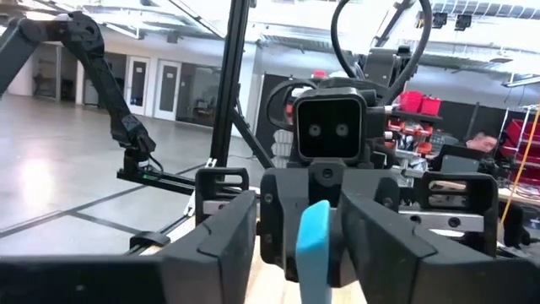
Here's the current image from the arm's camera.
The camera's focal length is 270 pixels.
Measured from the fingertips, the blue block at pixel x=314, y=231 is 0.018 m away.
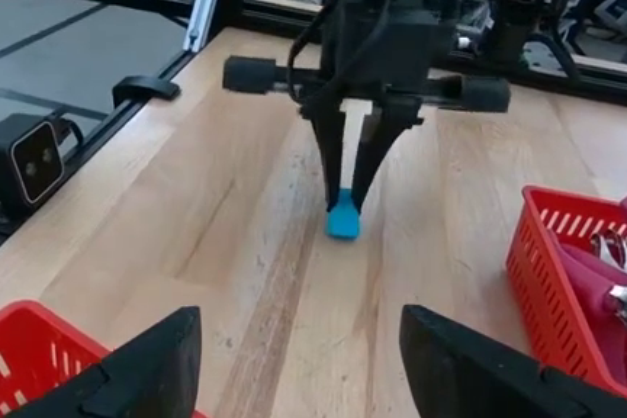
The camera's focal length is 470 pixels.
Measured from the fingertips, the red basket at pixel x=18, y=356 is 0.133 m away.
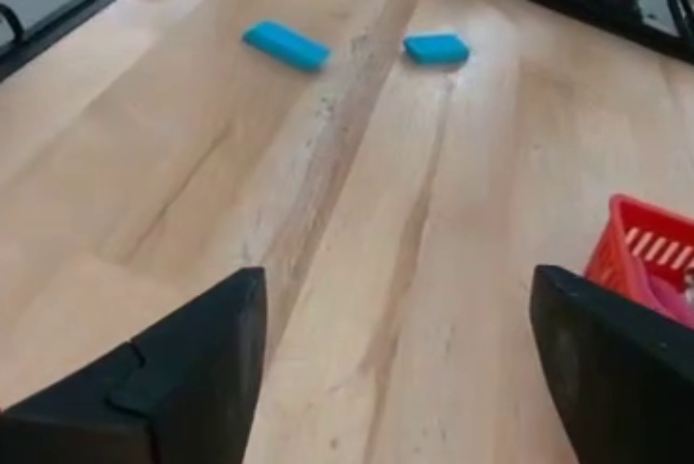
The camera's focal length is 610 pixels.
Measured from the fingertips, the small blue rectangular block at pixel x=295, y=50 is 0.306 m away.
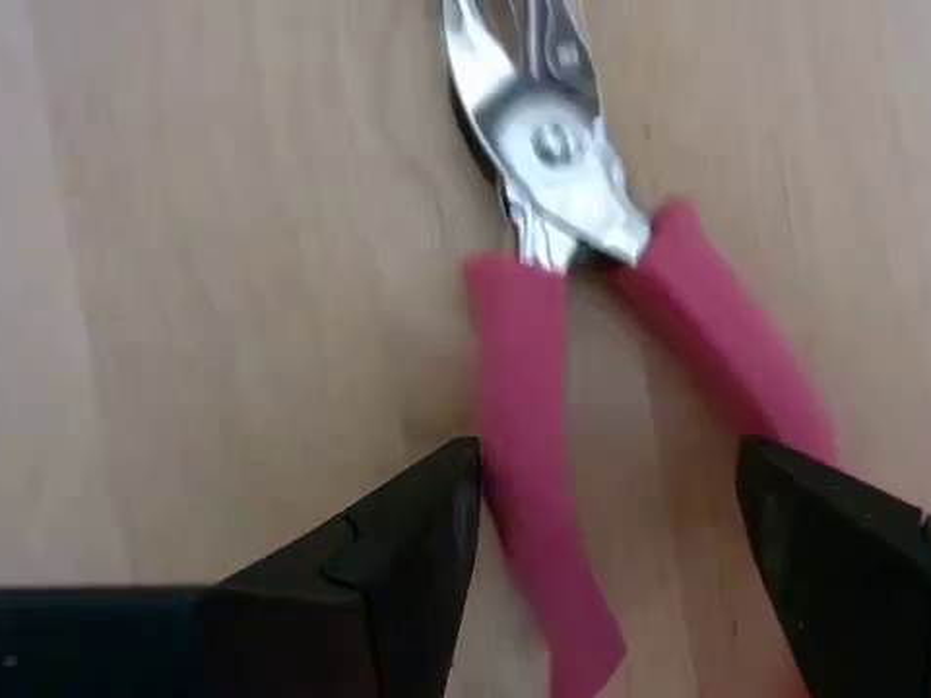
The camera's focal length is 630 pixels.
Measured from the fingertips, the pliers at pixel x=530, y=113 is 0.061 m away.
